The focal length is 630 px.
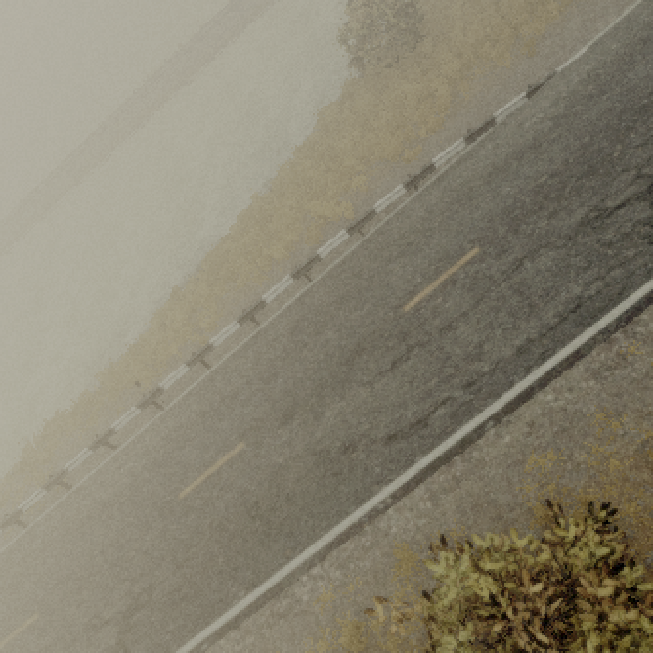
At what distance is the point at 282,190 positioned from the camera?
22508 millimetres

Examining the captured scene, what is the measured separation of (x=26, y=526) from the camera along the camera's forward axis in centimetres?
1967

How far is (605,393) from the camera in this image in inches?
447

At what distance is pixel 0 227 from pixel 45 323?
59.4ft

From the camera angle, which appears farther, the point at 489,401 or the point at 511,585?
the point at 489,401

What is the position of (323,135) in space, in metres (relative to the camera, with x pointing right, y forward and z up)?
(-0.17, 23.68, 7.35)

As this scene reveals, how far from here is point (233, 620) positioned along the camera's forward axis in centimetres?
1303

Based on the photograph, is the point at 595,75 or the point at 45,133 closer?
the point at 595,75

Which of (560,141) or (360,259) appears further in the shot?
(360,259)

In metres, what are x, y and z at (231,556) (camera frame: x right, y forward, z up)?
(-2.13, 13.90, -5.01)

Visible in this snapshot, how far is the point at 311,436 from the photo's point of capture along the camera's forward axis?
47.5 ft

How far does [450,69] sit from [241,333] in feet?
36.5

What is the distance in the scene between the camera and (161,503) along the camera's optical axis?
1623 cm

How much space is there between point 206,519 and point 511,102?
43.9 ft

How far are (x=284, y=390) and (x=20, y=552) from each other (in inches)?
405

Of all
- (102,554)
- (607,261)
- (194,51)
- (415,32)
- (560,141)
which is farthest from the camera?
(194,51)

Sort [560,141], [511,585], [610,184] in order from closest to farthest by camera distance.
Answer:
[511,585]
[610,184]
[560,141]

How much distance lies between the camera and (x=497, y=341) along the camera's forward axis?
13.0 m

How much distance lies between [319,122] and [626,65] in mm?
11171

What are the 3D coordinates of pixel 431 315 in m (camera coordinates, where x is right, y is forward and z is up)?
(2.33, 14.45, 0.28)

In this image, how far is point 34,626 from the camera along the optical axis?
16392 mm

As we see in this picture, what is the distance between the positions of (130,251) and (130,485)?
15.5 metres

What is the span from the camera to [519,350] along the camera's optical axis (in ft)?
41.5
